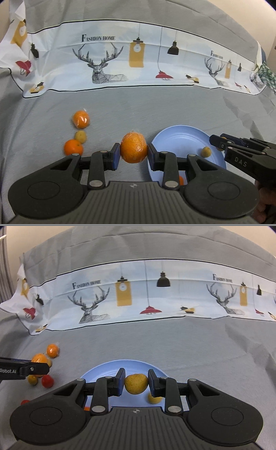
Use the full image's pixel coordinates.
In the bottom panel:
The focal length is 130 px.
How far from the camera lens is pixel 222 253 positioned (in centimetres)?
40.1

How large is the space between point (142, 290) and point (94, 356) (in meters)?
0.339

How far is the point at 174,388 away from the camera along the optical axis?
0.264ft

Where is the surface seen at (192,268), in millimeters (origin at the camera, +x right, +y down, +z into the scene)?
(236, -310, 449)

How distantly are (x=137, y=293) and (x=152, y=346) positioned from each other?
280 millimetres

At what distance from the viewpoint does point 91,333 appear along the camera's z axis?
0.392m

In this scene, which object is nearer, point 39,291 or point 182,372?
point 182,372

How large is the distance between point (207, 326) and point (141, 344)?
8.99 inches

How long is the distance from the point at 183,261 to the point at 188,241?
0.355 ft

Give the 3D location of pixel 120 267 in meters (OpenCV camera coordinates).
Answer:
(-0.069, -0.298, 0.460)

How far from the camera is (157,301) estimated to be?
514 millimetres

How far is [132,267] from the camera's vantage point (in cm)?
46.2

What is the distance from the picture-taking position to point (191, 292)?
496 mm

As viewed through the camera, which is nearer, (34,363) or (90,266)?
(34,363)

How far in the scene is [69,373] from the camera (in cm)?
27.7

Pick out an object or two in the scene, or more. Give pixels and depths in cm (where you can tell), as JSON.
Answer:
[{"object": "small yellow fruit", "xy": [154, 399]}, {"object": "small dull-yellow rounded fruit", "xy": [136, 385], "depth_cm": 12.2}, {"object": "small round red fruit", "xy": [47, 381], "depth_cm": 23.2}]

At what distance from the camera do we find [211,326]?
1.217 feet
